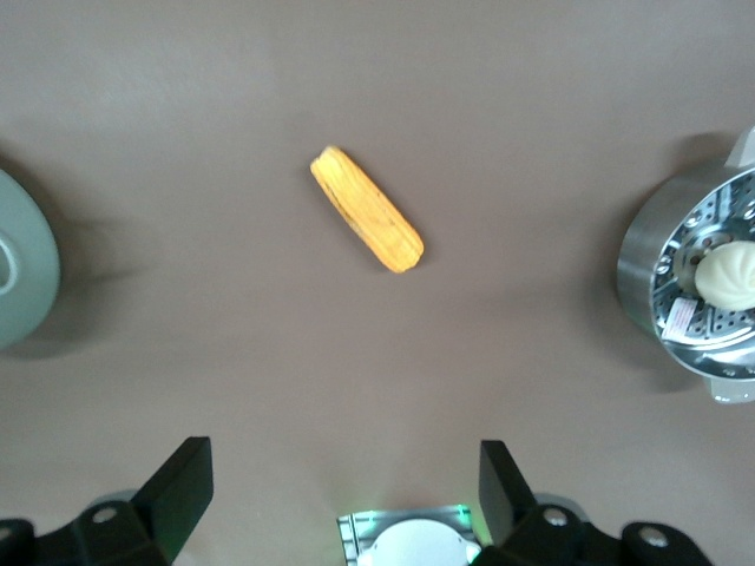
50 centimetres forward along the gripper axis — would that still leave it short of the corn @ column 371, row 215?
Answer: no
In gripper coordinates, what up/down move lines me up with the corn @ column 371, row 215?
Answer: 9.5 centimetres up
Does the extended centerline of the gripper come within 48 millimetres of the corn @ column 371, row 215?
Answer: no
